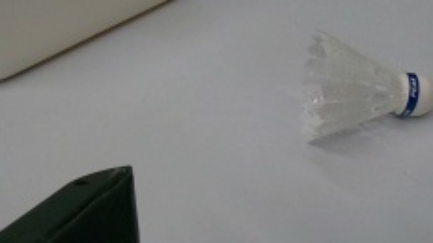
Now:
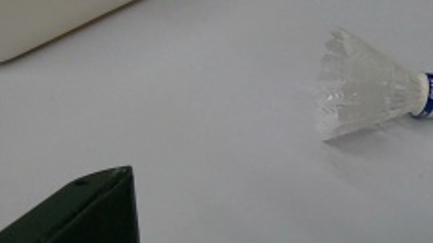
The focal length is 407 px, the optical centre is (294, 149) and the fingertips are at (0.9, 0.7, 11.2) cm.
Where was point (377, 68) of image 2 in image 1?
[357, 68]
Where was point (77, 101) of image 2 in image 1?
[71, 114]
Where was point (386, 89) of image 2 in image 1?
[367, 89]
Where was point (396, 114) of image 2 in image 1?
[379, 114]
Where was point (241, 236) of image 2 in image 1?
[233, 238]
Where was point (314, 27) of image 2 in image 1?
[301, 36]
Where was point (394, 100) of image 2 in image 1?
[376, 99]
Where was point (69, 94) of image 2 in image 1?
[64, 107]
